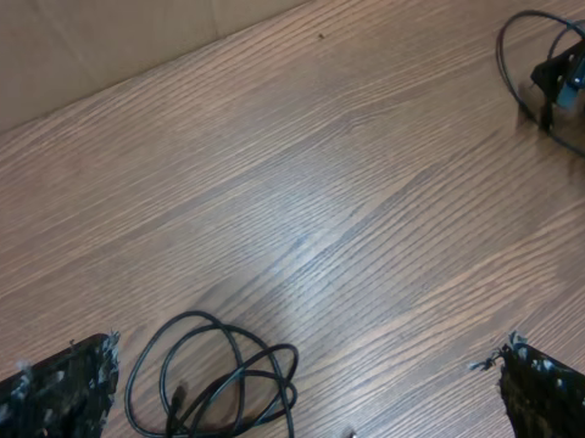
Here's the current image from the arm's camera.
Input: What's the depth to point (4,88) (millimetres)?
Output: around 394 mm
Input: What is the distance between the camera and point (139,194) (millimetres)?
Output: around 430 mm
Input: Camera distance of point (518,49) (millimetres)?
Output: around 484 mm
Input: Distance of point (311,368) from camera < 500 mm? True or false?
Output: true
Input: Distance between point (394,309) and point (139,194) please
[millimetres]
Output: around 295 mm
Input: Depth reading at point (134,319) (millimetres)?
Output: around 400 mm
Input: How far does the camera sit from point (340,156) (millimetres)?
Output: around 445 mm
